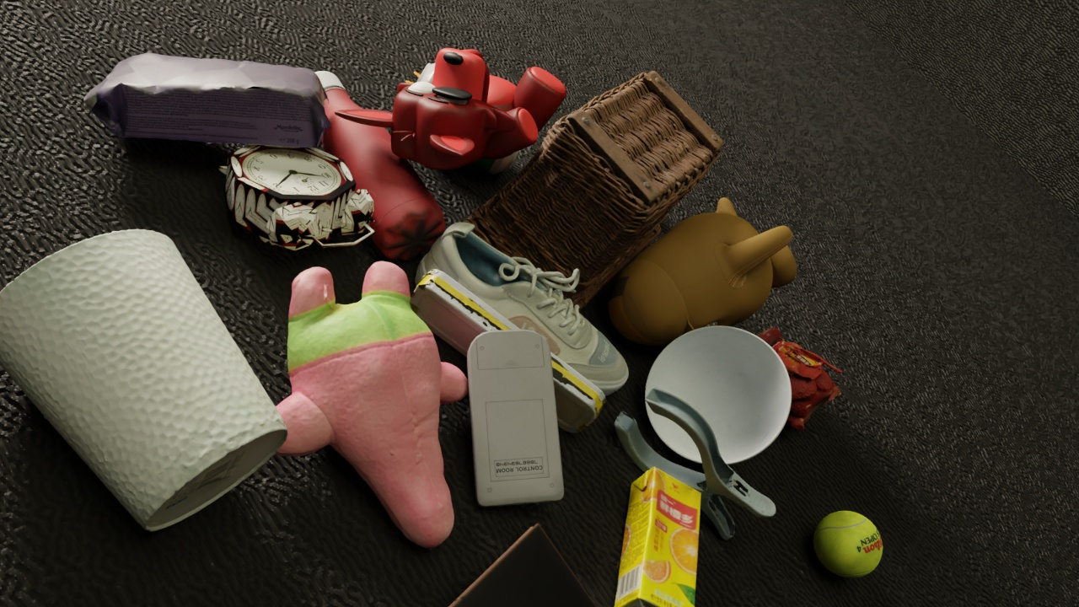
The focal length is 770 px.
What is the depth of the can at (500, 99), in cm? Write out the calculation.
Edge pixels: (427, 62), (500, 173)
Actual span across the view ≈ 15.9 cm
Span in pixels = √((500 − 427)² + (173 − 62)²) = 133 px
Distance from the camera = focal length × actual span ÷ span in pixels = 770 × 15.9 ÷ 133 = 92.1 cm
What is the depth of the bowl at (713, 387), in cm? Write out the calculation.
Edge pixels: (645, 397), (792, 397)
Actual span across the view ≈ 15.3 cm
Span in pixels = 792 − 645 = 147 px
Distance from the camera = focal length × actual span ÷ span in pixels = 770 × 15.3 ÷ 147 = 80.1 cm
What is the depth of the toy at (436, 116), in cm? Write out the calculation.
Edge pixels: (335, 115), (565, 89)
Actual span across the view ≈ 23.4 cm
Span in pixels = √((565 − 335)² + (115 − 89)²) = 231 px
Distance from the camera = focal length × actual span ÷ span in pixels = 770 × 23.4 ÷ 231 = 78.0 cm
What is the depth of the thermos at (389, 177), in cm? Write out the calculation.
Edge pixels: (315, 73), (430, 246)
Actual span across the view ≈ 21.6 cm
Span in pixels = √((430 − 315)² + (246 − 73)²) = 208 px
Distance from the camera = focal length × actual span ÷ span in pixels = 770 × 21.6 ÷ 208 = 80.0 cm
